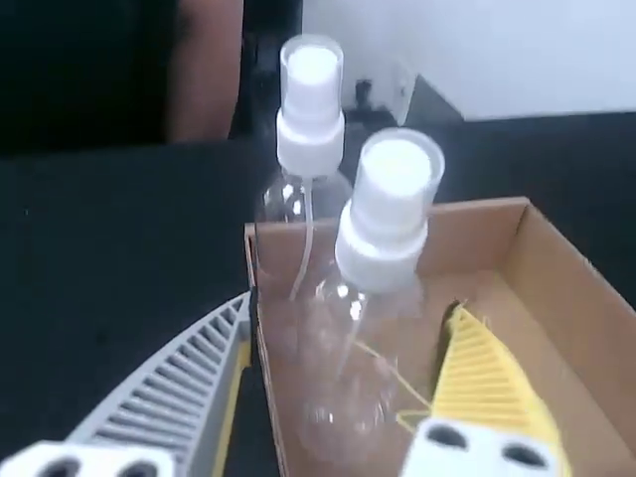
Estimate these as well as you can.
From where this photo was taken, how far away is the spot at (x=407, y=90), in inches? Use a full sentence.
The spot at (x=407, y=90) has a depth from the camera of 51.3 inches.
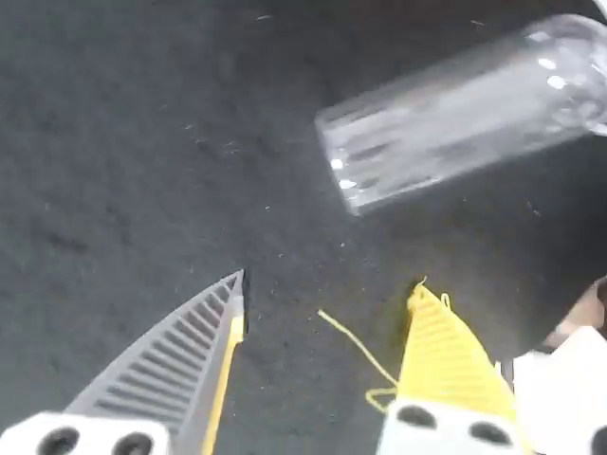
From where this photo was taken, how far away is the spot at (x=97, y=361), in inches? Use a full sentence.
The spot at (x=97, y=361) has a depth from the camera of 9.4 inches.
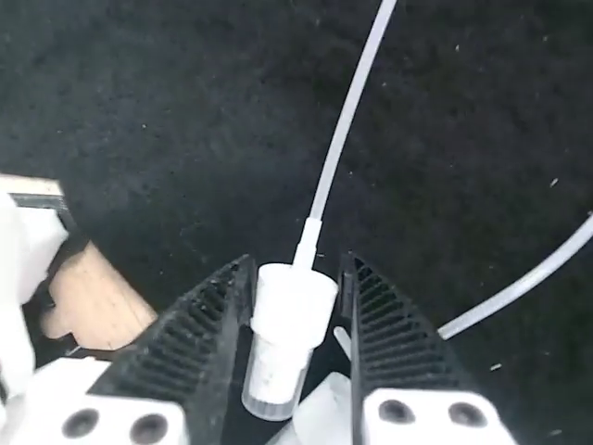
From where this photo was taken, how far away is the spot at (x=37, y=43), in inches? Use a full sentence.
The spot at (x=37, y=43) has a depth from the camera of 4.9 inches.
